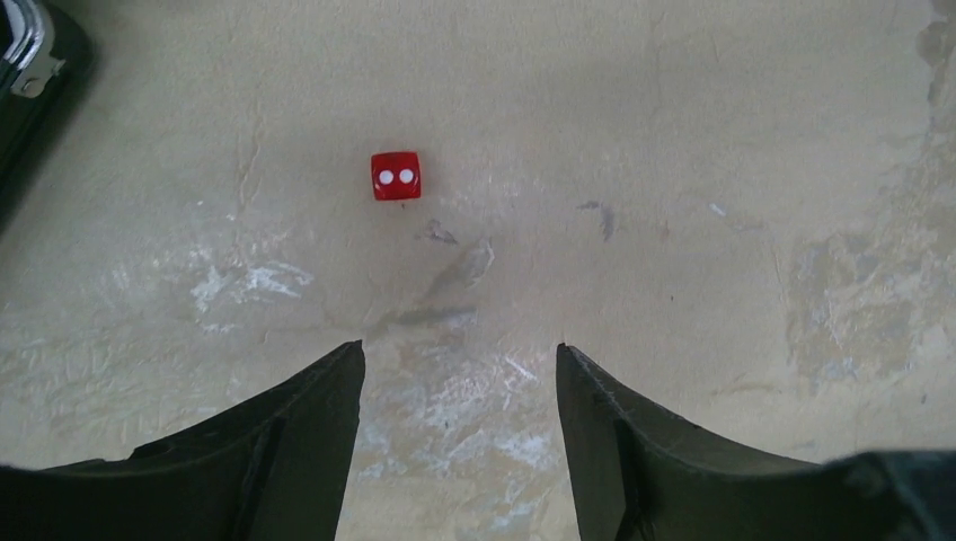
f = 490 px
1. Any idea how wide the red die is?
A) 33 millimeters
B) 17 millimeters
B
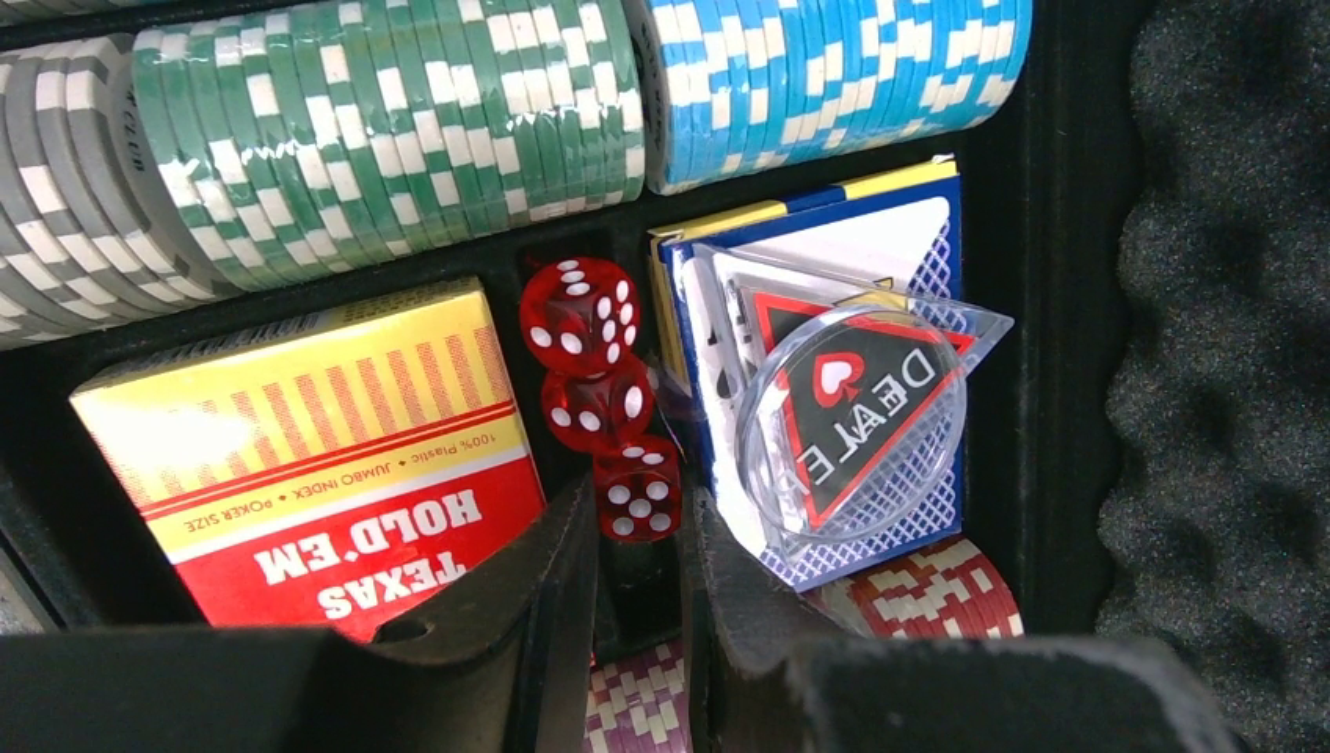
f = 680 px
2. Any idea how wide the dice located at (598, 407) is? A rough figure will do.
22 millimeters
